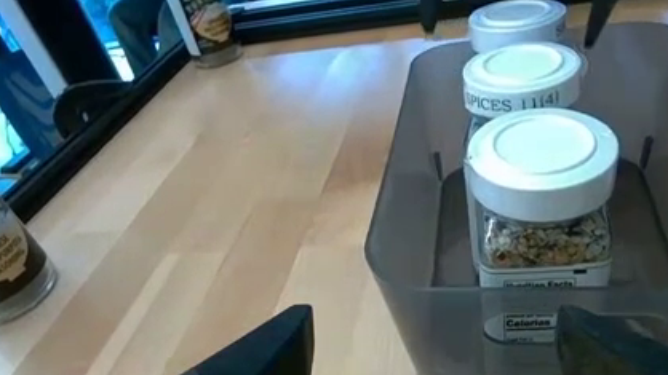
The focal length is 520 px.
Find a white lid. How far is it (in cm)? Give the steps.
Position in the image: (540, 155)
Edge pixels: (465, 165), (614, 165)
Size in pixels = 614 - 465 = 149 px
Actual size ~ 4.2 cm
Distance = focal length * actual size / size in pixels = 520 * 4.2 / 149 = 14.7 cm
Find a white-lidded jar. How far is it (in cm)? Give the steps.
Position in the image: (513, 21)
Edge pixels: (468, 30), (564, 15)
Size in pixels = sqrt((564 - 468)**2 + (30 - 15)**2) = 97 px
Actual size ~ 4.3 cm
Distance = focal length * actual size / size in pixels = 520 * 4.3 / 97 = 23.1 cm
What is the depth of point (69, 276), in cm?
33.9
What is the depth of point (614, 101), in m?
0.30
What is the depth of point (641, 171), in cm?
30.5
